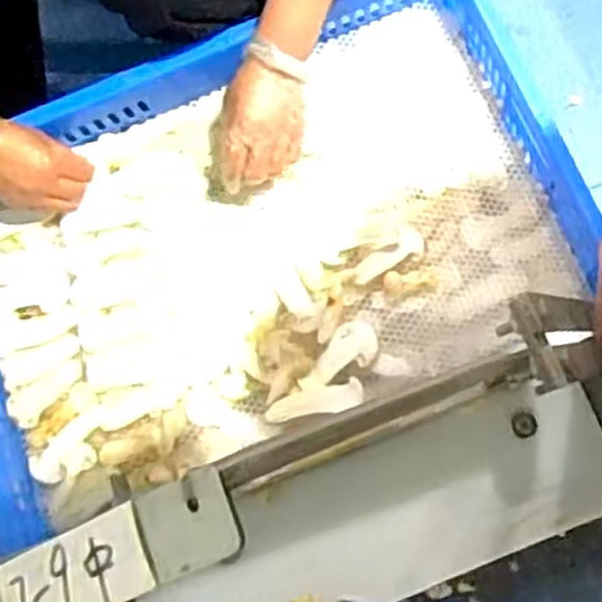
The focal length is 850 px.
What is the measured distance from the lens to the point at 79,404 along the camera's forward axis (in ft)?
2.70

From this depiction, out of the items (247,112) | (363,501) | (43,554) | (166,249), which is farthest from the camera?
(166,249)

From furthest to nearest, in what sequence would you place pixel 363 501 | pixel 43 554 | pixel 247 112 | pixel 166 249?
pixel 166 249 > pixel 247 112 > pixel 363 501 > pixel 43 554

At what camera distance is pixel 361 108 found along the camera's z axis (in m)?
0.86

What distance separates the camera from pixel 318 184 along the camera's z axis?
852mm

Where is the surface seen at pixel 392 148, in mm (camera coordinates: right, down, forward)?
(92, -153, 843)

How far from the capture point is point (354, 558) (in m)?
0.53

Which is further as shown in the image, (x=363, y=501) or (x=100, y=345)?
(x=100, y=345)

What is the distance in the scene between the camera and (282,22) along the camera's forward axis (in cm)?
77.1

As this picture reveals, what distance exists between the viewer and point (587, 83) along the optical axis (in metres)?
1.37

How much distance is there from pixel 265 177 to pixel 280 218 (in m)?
0.06

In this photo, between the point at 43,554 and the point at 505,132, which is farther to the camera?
the point at 505,132

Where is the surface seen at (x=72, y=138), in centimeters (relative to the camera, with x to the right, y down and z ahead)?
(-22.7, -16.4, 87.3)

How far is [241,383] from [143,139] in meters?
0.27

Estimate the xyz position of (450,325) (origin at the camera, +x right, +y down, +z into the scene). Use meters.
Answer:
(0.141, 0.023, 0.790)

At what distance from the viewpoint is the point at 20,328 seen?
2.781 feet

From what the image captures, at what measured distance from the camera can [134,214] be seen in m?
0.86

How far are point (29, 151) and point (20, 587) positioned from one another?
1.773 ft

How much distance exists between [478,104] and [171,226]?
33.1 centimetres

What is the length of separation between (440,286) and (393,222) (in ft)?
0.26

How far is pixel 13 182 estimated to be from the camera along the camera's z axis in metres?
0.80

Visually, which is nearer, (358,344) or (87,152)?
(358,344)

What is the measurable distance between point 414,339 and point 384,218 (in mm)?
123
